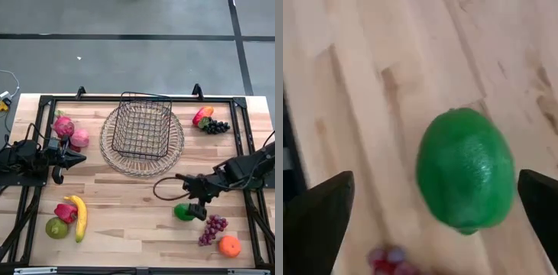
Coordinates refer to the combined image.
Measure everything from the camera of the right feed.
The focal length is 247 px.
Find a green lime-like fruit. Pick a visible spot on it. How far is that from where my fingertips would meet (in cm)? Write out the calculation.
Where the fingertips would meet: pixel (440, 179), depth ≈ 10.9 cm
Green lime-like fruit: pixel (465, 171), depth ≈ 14.6 cm
Forward = object depth - fingertip depth = 14.6 - 10.9 = 3.7 cm
Right of the fingertips ≈ 1.8 cm
Down from the fingertips ≈ 0.2 cm
Straight-line distance = sqrt(forward^2 + right^2 + down^2) = sqrt(3.7^2 + 1.8^2 + 0.2^2) = 4.1 cm
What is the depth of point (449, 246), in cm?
21.3
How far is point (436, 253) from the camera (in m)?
0.218
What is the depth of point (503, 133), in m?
0.191
